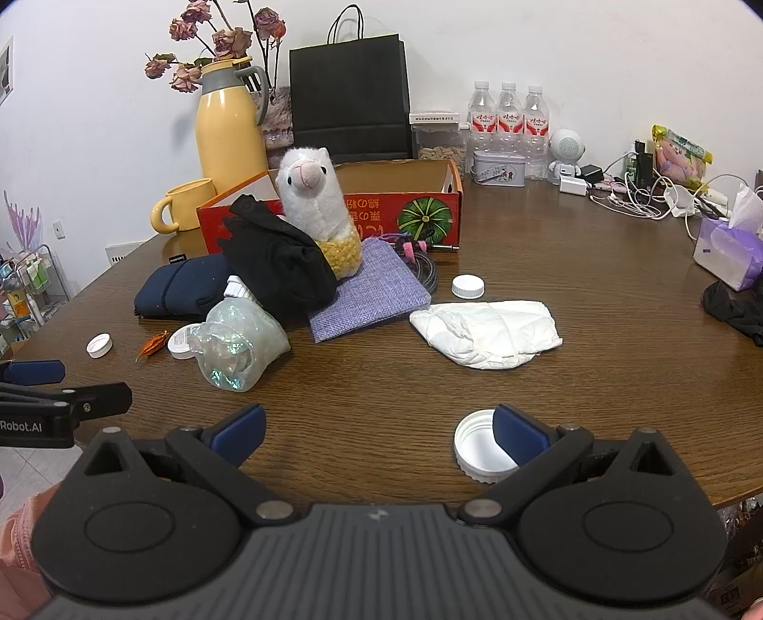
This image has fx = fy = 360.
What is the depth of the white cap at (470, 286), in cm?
32.7
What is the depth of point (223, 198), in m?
0.455
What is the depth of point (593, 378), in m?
0.216
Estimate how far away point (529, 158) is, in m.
0.696
